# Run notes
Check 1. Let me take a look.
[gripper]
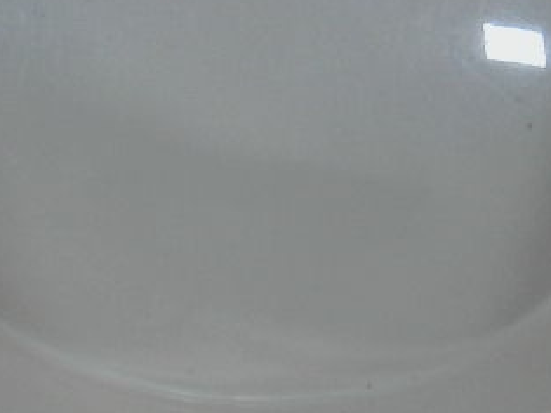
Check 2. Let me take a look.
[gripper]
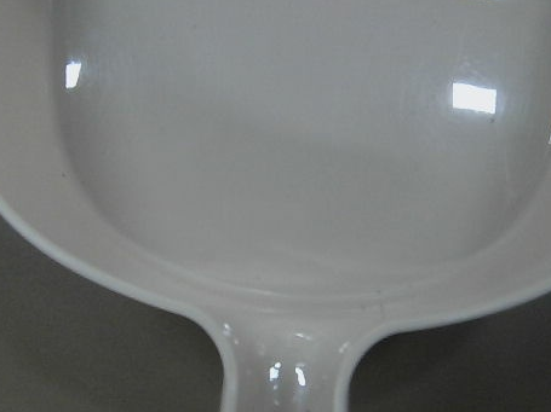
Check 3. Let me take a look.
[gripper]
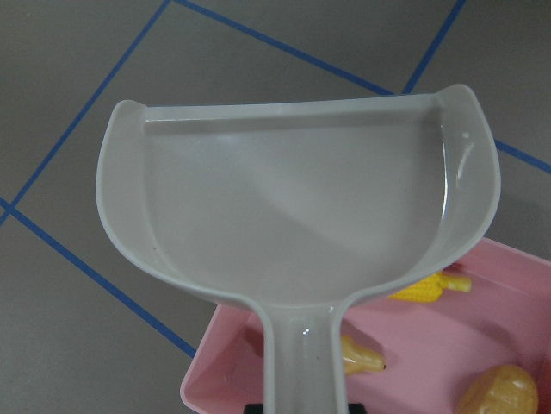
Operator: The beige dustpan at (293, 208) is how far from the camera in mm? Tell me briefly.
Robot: Depth: 248 mm.
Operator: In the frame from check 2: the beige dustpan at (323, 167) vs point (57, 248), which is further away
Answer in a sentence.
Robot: The beige dustpan at (323, 167) lies farther out.
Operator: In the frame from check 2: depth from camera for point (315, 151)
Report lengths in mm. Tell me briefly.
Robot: 212 mm.
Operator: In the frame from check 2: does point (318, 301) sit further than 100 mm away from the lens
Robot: yep
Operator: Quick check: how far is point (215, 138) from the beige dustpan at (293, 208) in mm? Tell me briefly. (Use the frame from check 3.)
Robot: Looks like 69 mm.
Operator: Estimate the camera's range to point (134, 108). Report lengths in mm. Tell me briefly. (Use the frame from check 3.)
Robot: Roughly 256 mm from the viewpoint.
